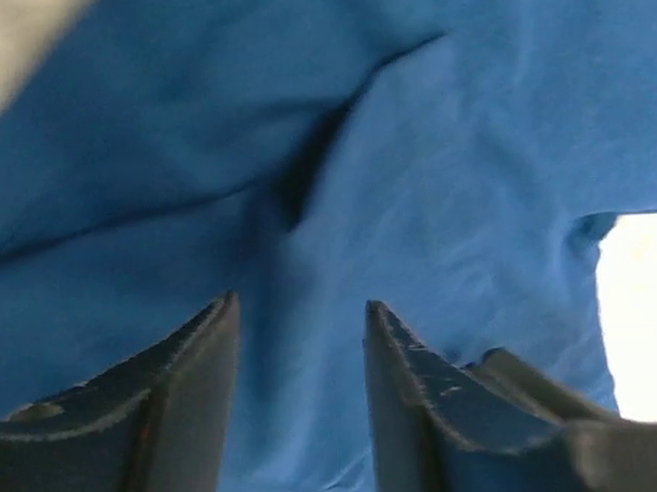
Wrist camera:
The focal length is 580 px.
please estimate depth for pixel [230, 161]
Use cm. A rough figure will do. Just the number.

18

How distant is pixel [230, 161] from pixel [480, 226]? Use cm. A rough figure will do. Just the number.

13

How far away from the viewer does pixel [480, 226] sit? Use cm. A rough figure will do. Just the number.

26

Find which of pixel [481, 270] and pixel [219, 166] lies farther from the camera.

pixel [481, 270]

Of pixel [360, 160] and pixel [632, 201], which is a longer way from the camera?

pixel [632, 201]

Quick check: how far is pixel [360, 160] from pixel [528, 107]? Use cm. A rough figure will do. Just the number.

9

